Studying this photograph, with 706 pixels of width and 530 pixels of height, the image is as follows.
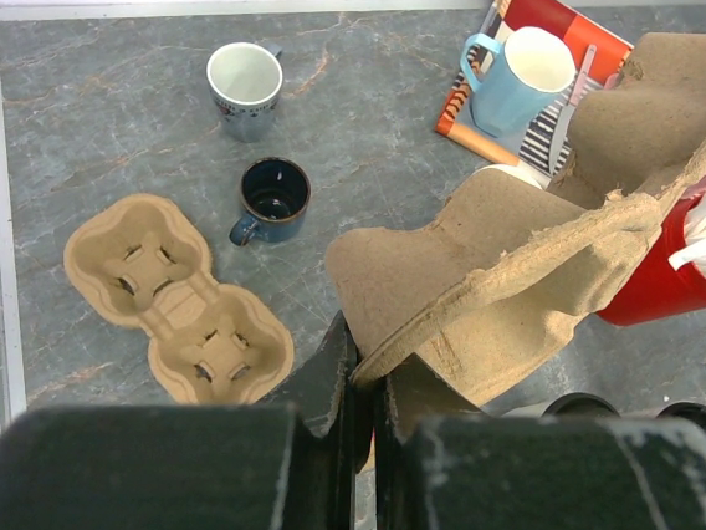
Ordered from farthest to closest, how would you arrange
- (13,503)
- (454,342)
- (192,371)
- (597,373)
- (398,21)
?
(398,21) → (597,373) → (192,371) → (454,342) → (13,503)

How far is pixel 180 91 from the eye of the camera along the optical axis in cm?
53.4

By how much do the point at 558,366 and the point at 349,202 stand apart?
0.295 meters

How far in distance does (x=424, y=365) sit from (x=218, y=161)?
47.0 cm

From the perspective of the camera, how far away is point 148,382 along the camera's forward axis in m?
0.450

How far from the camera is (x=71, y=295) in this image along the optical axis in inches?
17.99

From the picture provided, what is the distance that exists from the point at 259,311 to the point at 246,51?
24.9 cm

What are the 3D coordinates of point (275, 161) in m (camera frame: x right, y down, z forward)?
(-0.071, -0.095, 0.448)

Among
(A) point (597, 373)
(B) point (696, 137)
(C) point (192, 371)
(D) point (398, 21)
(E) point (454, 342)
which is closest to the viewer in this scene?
(B) point (696, 137)

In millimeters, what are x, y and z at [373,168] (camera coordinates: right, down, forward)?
(24, -110, 556)

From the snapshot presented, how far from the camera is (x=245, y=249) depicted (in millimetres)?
501

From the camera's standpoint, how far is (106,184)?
19.33 inches

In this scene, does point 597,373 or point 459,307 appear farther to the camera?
point 597,373

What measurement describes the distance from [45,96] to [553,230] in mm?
565

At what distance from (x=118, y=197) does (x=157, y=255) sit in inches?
3.11

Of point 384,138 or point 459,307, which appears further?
point 384,138

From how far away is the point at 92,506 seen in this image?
0.031m

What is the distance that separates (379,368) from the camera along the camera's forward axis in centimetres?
9.4

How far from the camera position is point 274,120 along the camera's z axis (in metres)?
0.547

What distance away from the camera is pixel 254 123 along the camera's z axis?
0.484 meters

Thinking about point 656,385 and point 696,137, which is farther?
point 656,385

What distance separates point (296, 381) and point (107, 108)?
0.521 metres

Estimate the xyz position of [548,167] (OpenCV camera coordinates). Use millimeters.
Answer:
(247, -123, 602)
